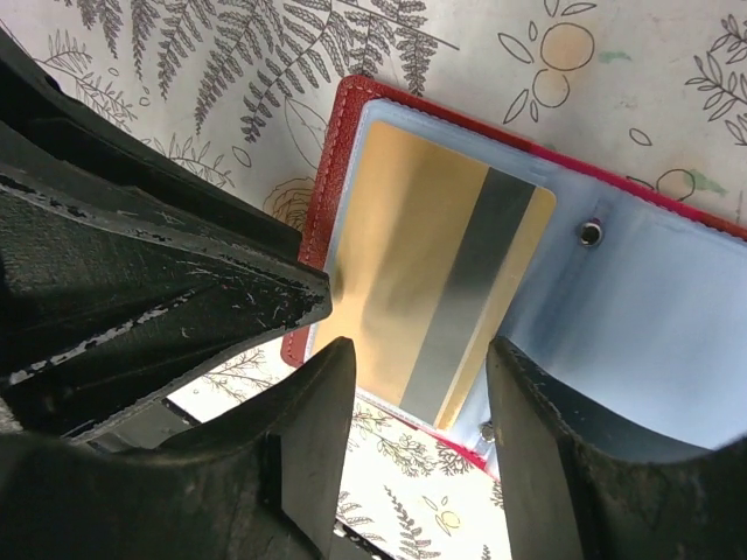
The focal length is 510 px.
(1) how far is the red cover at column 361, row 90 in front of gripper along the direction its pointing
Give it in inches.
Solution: 2.2 in along the approach axis.
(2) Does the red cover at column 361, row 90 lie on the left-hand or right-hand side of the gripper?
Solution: Left, that's it.
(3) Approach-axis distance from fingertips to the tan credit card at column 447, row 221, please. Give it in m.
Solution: 0.022 m along the approach axis.
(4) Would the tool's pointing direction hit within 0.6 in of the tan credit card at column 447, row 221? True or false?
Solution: False.
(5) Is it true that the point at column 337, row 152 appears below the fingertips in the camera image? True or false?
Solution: False.
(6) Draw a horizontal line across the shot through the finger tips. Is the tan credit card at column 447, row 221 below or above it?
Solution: The tan credit card at column 447, row 221 appears above the finger tips in the shot.
